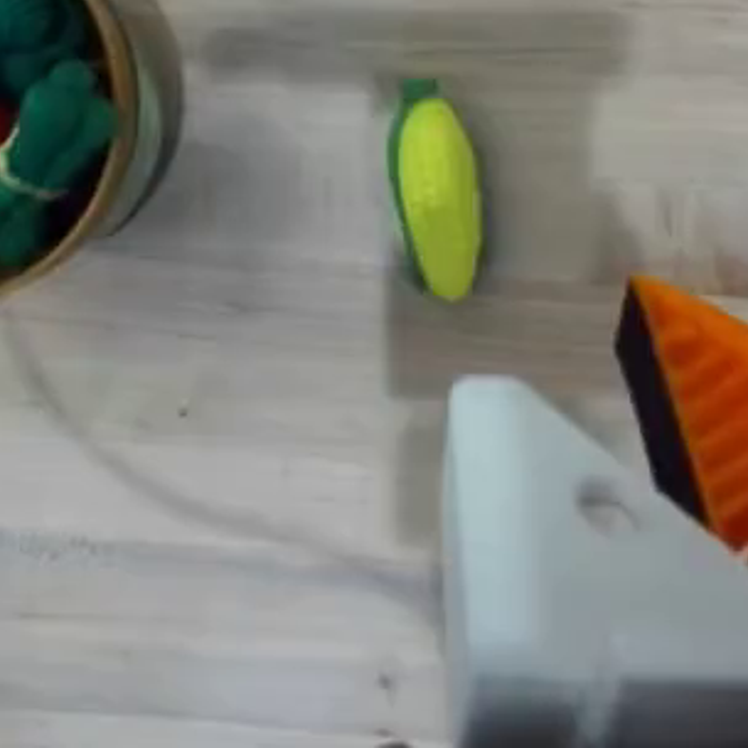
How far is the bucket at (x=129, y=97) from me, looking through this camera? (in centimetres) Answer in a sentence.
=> The depth of the bucket at (x=129, y=97) is 30.2 cm.
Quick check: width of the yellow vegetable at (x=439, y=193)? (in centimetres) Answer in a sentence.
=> The physical width of the yellow vegetable at (x=439, y=193) comes out to 3.6 cm.
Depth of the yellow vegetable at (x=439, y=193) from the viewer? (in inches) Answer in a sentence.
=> Looking through the camera, the yellow vegetable at (x=439, y=193) is about 14.1 in away.
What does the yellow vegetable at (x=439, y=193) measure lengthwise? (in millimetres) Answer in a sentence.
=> The real-world length of the yellow vegetable at (x=439, y=193) comes to approximately 90 mm.
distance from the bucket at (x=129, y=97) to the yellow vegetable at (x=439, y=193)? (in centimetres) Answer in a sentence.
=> A string stretched from the bucket at (x=129, y=97) to the yellow vegetable at (x=439, y=193) would measure 12.3 cm.
